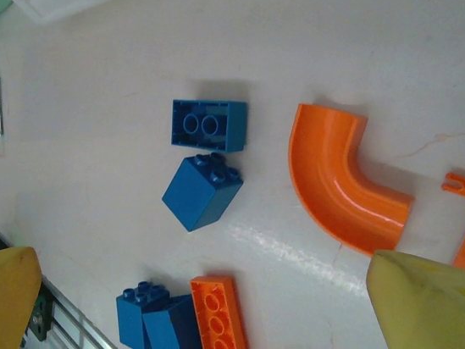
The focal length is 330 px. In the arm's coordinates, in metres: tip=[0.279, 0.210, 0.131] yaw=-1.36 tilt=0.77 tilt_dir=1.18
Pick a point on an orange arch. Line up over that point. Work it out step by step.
Orange arch: at (363, 213)
Where the gripper would land: (328, 200)
Error right in the picture ≈ 0.017 m
Error up in the picture ≈ -0.005 m
Picture right, in the arm's axes = (cos(yaw), sin(yaw)) = (cos(-1.36), sin(-1.36)) = (0.209, -0.978)
Picture up, in the arm's axes = (-sin(yaw), cos(yaw)) = (0.978, 0.209)
Move = error right × picture right + error up × picture up = 0.017 × (0.209, -0.978) + (-0.005) × (0.978, 0.209) = (-0.001, -0.018) m
Target = tip + move = (0.279, 0.210) + (-0.001, -0.018) = (0.278, 0.192) m
Length of the move = √((-0.001)² + (-0.018)²) = 0.018 m
Already lined up (within 0.02 m)? 0.018 < 0.02, so yes
